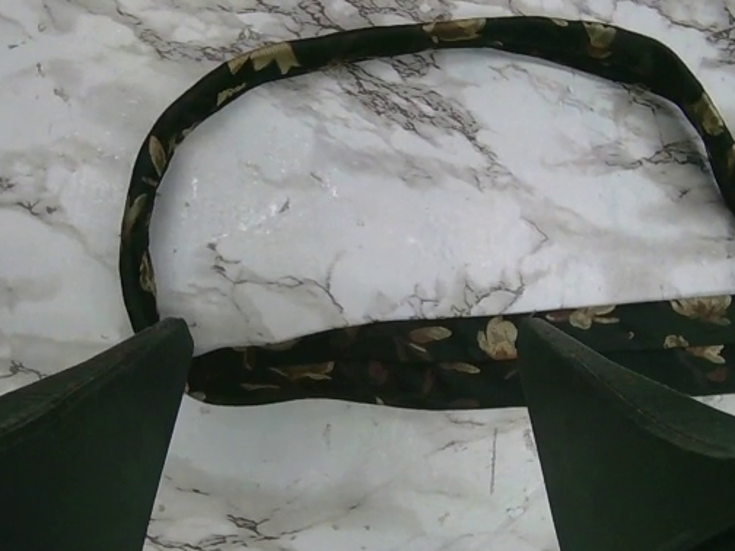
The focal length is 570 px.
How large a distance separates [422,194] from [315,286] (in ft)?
0.215

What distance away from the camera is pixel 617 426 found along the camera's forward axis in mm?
89

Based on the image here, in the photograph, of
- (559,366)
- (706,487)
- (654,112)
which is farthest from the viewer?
(654,112)

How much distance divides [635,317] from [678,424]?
229 mm

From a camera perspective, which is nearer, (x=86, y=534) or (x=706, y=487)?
(x=706, y=487)

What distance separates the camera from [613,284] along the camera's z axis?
28.9cm

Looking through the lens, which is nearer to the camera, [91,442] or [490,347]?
[91,442]

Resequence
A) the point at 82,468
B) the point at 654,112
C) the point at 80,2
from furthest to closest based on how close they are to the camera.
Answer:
the point at 654,112
the point at 80,2
the point at 82,468

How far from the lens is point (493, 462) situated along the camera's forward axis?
0.278 metres

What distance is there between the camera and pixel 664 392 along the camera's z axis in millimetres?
93

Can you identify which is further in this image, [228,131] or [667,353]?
[667,353]

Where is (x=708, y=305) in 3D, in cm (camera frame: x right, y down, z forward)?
(17.9, 1.6, 29.4)

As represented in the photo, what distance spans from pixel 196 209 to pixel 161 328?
0.121 m

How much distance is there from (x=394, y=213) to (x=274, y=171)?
58mm

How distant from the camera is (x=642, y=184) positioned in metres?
0.290

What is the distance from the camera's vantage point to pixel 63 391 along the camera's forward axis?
97mm

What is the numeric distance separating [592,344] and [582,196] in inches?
2.94

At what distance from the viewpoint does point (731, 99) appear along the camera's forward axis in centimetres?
30.0

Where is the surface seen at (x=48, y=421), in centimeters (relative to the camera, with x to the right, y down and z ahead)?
(-4.8, 2.2, 8.7)

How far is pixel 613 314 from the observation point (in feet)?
0.940

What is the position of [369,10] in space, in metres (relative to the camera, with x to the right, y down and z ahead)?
(0.001, -0.123, 0.260)

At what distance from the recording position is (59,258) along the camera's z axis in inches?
9.38

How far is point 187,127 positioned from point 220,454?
0.462ft
